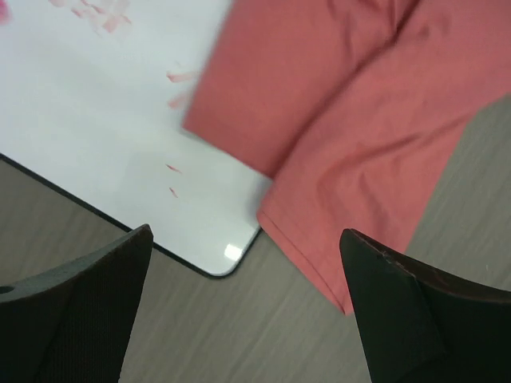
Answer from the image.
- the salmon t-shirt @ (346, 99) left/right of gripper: Right.
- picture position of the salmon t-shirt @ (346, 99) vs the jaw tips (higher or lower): Higher.
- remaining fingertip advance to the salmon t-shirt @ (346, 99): 18.3 centimeters.
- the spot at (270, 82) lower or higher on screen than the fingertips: Higher.
